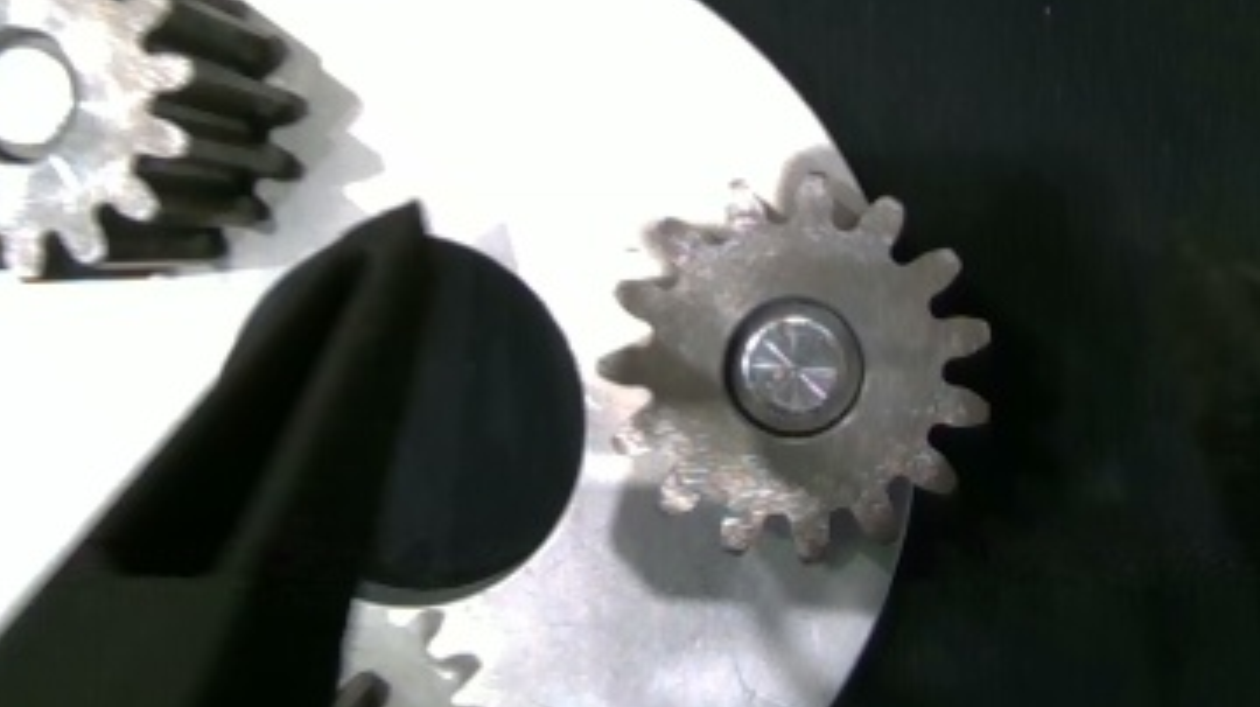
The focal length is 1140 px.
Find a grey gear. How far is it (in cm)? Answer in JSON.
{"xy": [785, 369], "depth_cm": 12.8}
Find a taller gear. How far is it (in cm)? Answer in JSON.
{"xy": [22, 96], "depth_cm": 13.0}
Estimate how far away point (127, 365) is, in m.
0.16
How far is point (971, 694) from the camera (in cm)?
15.8
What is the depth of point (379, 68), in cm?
15.5
